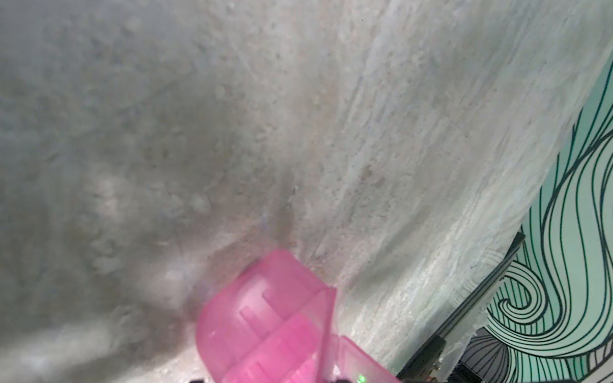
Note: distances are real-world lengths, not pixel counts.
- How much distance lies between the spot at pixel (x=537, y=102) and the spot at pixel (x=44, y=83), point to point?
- Just about 0.283 m.
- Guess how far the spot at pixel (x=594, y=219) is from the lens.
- The depth is 0.453 m.
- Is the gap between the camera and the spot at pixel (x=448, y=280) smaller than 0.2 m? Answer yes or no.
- no
